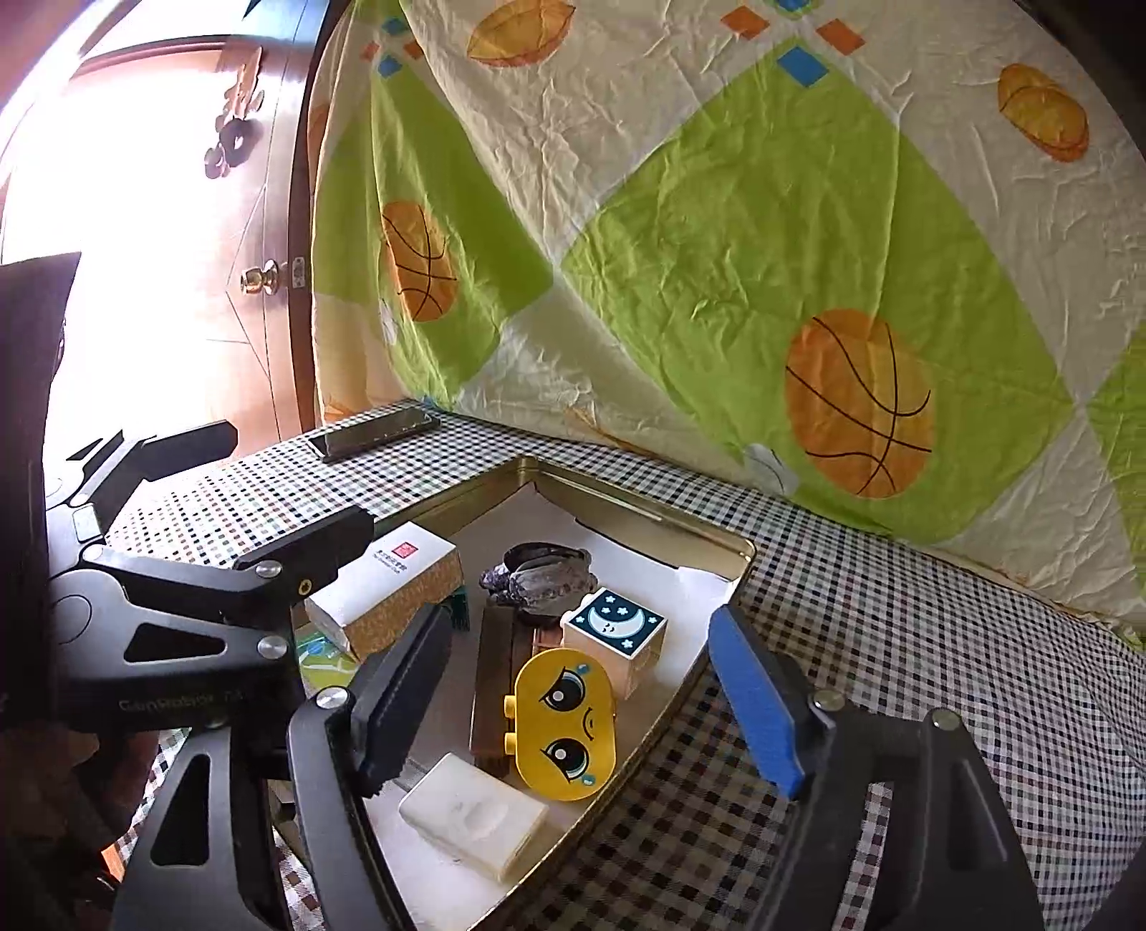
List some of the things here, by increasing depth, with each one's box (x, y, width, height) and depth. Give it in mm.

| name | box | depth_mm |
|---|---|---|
| white soap bar | [398, 754, 149, 128] | 125 |
| yellow cartoon face toy | [504, 648, 112, 153] | 153 |
| white cardboard box | [306, 523, 157, 138] | 182 |
| moon print toy block | [562, 588, 105, 112] | 183 |
| dark brown bar | [470, 604, 49, 174] | 193 |
| metal tray | [375, 456, 381, 473] | 300 |
| black smartphone | [309, 407, 130, 56] | 450 |

